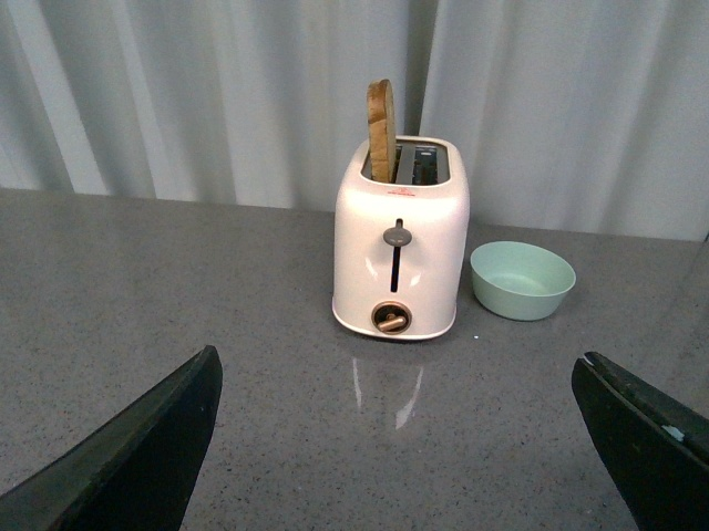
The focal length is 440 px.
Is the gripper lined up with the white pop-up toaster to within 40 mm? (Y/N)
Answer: N
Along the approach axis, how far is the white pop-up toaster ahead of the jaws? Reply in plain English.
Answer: The along-axis distance from the fingertips to the white pop-up toaster works out to 256 mm.
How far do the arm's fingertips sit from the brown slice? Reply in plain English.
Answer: Distance from the fingertips to the brown slice: 366 mm.
